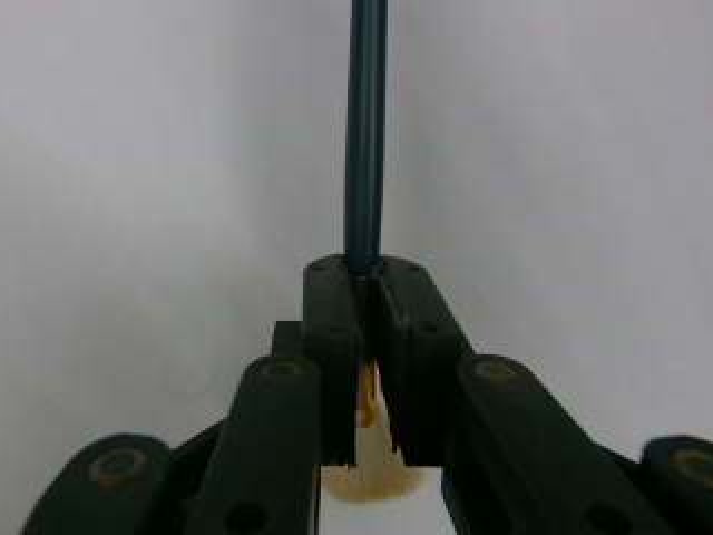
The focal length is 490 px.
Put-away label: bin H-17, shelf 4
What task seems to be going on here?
The robot seems to be gripping a brush to pick it up or move it.
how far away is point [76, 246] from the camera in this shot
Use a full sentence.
By my estimate, point [76, 246] is 5.0 inches from the camera.
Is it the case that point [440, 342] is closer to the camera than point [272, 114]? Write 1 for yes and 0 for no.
1
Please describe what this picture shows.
A black two-fingered gripper holds a brush with a dark blue handle and pale bristles against a plain light grey-white surface.
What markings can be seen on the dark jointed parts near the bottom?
Gold-brown rings
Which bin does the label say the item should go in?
It should go in bin H-17.
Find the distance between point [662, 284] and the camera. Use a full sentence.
Point [662, 284] sits 6.8 inches from the camera.
